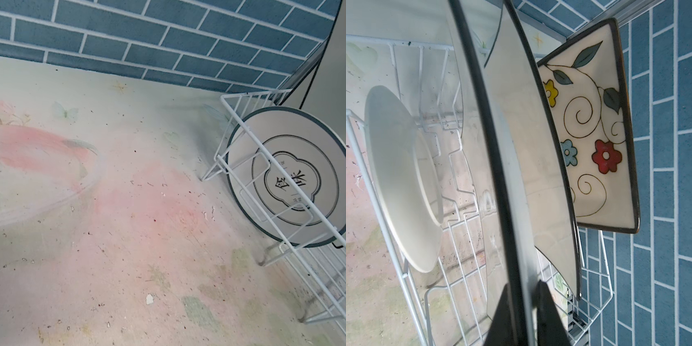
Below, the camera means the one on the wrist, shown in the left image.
Which object, the round plate near <318, 158> or pixel <110, 37>, has more distance to the camera?
pixel <110, 37>
The dish rack near <339, 284> — depth? In mm, please.
517
Which of pixel <138, 46> and pixel <224, 218> is at the greater distance from the camera?
pixel <138, 46>
Is pixel <28, 43> more in the foreground than pixel <180, 71>? (Y/N)
Y
Does pixel <178, 17> lie beyond 900 mm of the camera? (Y/N)
N
In this picture, how far from the camera is pixel <54, 106>? In mm, please.
412
how far away is the dish rack near <339, 284> from the round plate near <318, 158>
In mm, please.
234
